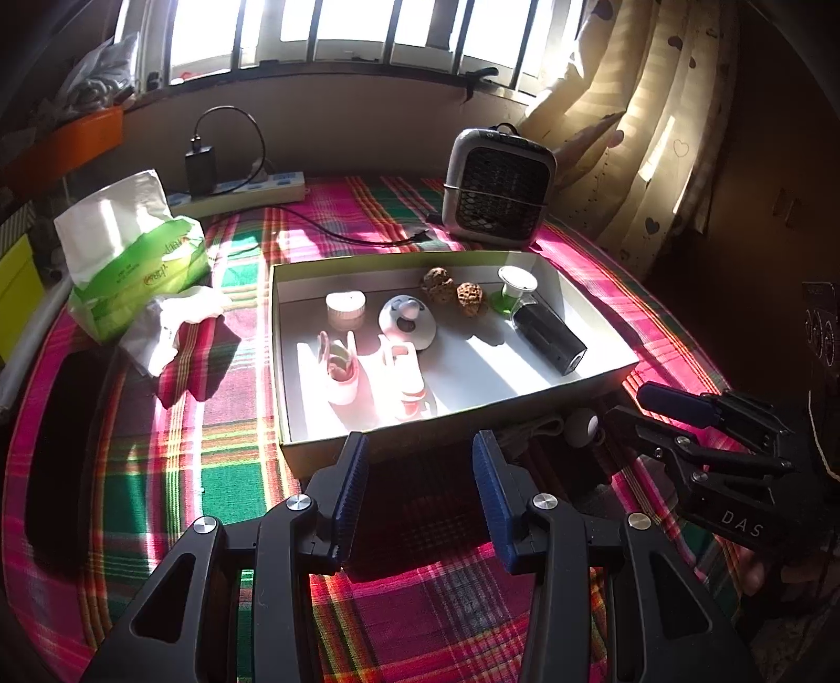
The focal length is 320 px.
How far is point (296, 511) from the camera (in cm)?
7.2
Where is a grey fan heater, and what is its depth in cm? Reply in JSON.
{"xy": [496, 189], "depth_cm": 30.9}
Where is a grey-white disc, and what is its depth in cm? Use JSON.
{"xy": [407, 323], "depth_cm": 21.2}
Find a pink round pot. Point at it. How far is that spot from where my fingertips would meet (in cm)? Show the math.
Where the fingertips would meet: at (419, 442), depth ~ 13.1 cm
Pink round pot: at (344, 310), depth ~ 21.1 cm
Forward = object depth - fingertip depth = 21.1 - 13.1 = 8.0 cm
Right of the fingertips ~ -5.0 cm
Down from the fingertips ~ -6.6 cm
Total distance = sqrt(forward**2 + right**2 + down**2) = sqrt(8.0**2 + (-5.0)**2 + (-6.6)**2) = 11.5 cm
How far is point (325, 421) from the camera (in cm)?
17.3
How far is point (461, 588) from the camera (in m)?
0.124
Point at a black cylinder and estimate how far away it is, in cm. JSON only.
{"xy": [549, 337], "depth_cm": 22.4}
